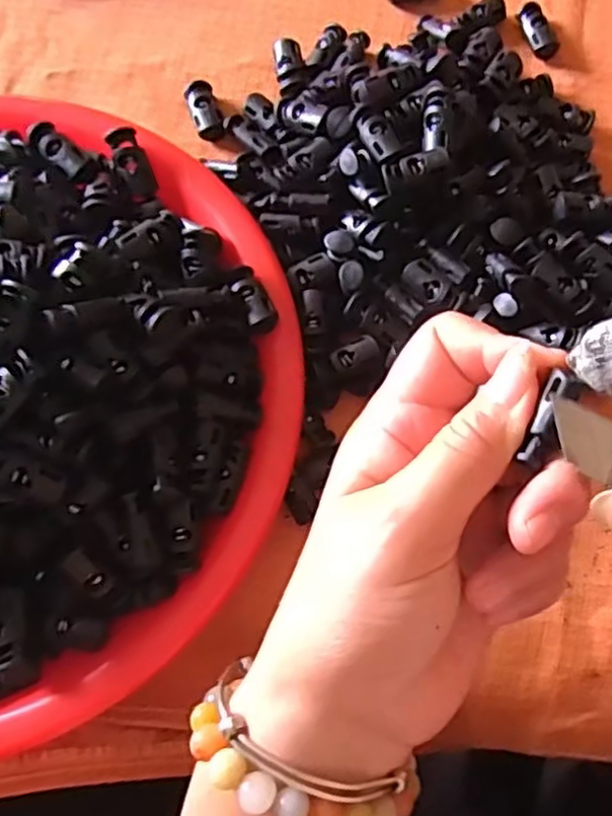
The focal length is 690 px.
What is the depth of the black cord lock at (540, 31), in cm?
34.0
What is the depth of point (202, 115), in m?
0.318
